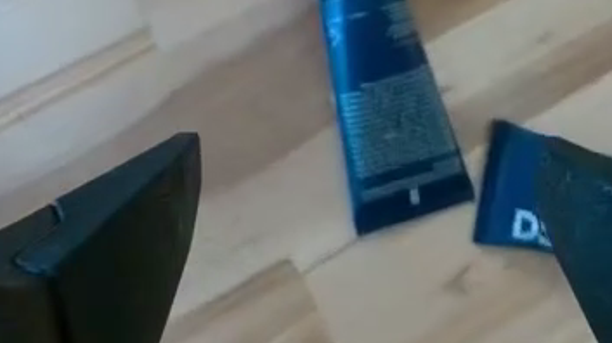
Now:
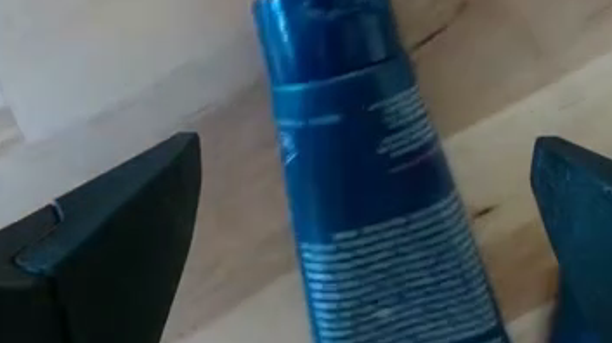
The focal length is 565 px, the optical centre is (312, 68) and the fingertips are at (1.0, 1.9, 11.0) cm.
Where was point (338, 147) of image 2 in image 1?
[362, 32]
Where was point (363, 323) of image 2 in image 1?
[377, 142]
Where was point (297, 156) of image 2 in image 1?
[338, 40]
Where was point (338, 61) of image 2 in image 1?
out of view
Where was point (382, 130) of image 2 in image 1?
[388, 22]
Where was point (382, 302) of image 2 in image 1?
[388, 129]
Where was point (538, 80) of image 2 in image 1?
[475, 11]
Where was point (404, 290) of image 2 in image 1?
[401, 121]
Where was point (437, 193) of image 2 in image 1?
[420, 62]
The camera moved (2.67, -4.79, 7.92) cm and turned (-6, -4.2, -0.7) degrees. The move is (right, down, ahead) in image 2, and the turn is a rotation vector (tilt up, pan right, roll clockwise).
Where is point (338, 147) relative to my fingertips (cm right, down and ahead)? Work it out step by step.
In image 1: (362, 32)
Lens distortion: small
Without the rotation = (362, 32) rotated by (6, 4.2, 0.7) degrees = (406, -28)
Disparity in y = -28 - 147 = -175 px
Pixels from centre = -28 - 68 = -96 px
Depth = (focal length * move down - pixels from centre * move ahead) / disparity = (565 * (-4.79) - (-96) * 7.92) / (-175) = (-2706.35 - (-760.32)) / (-175) = -1946.03 / (-175) = 11.1 cm
Right of the camera = (x - centre x) * depth / focal length = (338 - 312) * 11.1 / 565 = 0.5 cm
Down from the camera = (y - centre y) * depth / focal length = (147 - 68) * 11.1 / 565 = 1.6 cm
Offset = (right, down, depth) - fingertips = (0.5, 1.6, 11.1) - (1.0, 1.9, 11.0) = (-0.5, -0.3, 0.1) cm
Is that point where the fingertips would close? yes
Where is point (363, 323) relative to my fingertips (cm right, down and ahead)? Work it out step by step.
In image 1: (377, 142)
Lens distortion: small
Without the rotation = (377, 142) rotated by (6, 4.2, 0.7) degrees = (418, 84)
Disparity in y = 84 - 323 = -239 px
Pixels from centre = 84 - 68 = 16 px
Depth = (focal length * move down - pixels from centre * move ahead) / disparity = (565 * (-4.79) - 16 * 7.92) / (-239) = (-2706.35 - 126.72) / (-239) = -2833.07 / (-239) = 11.9 cm
Right of the camera = (x - centre x) * depth / focal length = (363 - 312) * 11.9 / 565 = 1.1 cm
Down from the camera = (y - centre y) * depth / focal length = (323 - 68) * 11.9 / 565 = 5.4 cm
Offset = (right, down, depth) - fingertips = (1.1, 5.4, 11.9) - (1.0, 1.9, 11.0) = (0.1, 3.5, 0.9) cm
Is that point where the fingertips would close? no
